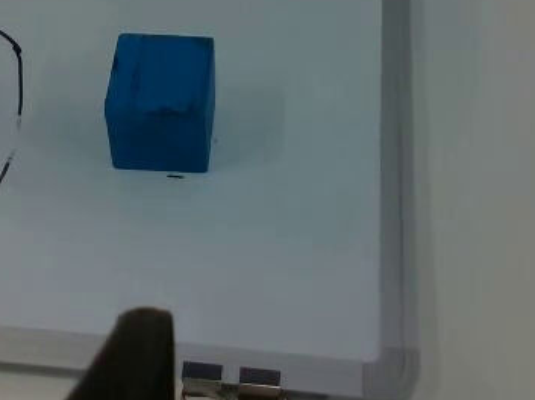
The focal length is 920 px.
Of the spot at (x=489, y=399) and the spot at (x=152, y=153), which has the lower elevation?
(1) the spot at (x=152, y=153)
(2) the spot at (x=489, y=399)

(2) the spot at (x=489, y=399)

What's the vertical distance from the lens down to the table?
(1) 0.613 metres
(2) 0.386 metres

(2) 0.386 metres

